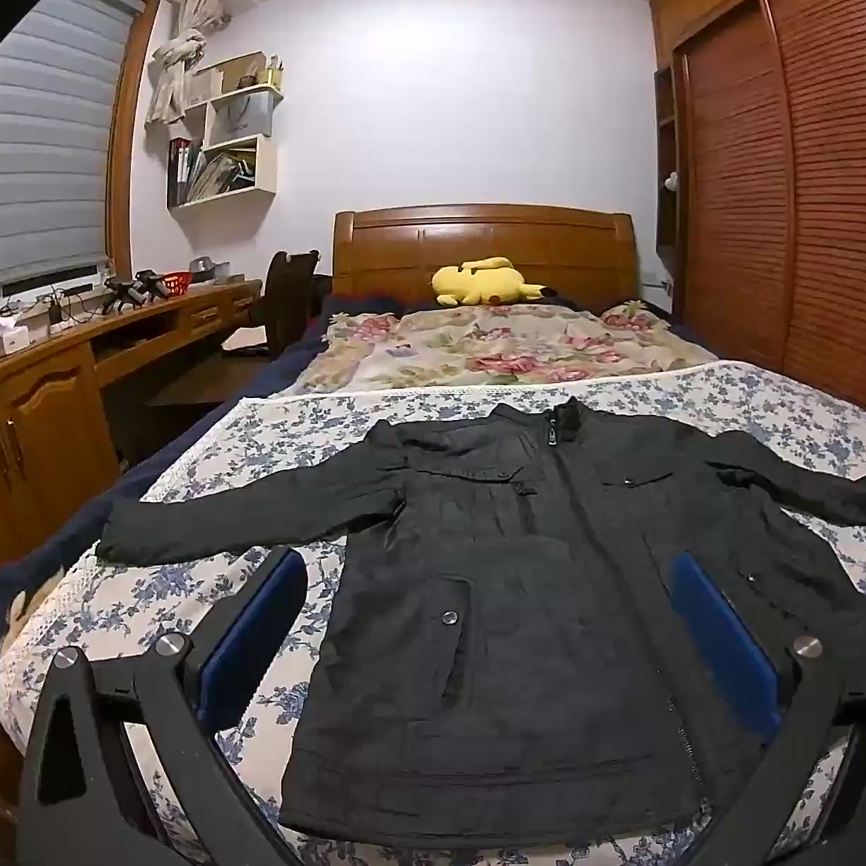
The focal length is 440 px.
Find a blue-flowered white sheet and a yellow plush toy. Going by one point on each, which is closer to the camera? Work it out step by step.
Blue-flowered white sheet: pixel (781, 394), depth ≈ 78.2 cm
Yellow plush toy: pixel (483, 281), depth ≈ 174.3 cm
Compare the depths: 78.2 < 174.3
Answer: blue-flowered white sheet
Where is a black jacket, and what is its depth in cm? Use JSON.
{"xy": [533, 593], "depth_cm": 37.5}
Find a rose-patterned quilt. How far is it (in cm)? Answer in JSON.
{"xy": [490, 345], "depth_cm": 138.0}
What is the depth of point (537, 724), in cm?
24.8
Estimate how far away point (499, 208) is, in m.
1.85
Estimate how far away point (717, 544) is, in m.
0.43
